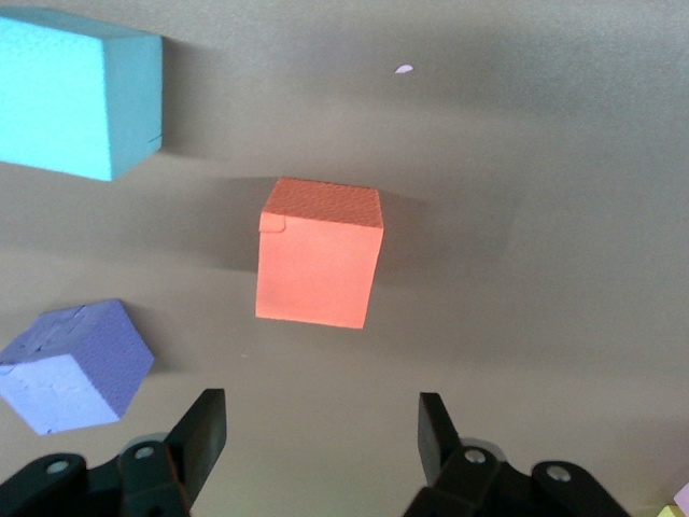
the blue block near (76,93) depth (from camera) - 17.0cm.
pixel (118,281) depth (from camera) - 28.8cm.
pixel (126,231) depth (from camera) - 26.9cm.
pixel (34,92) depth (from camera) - 17.0cm.
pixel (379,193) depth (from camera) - 25.5cm.
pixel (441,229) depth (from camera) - 26.6cm.
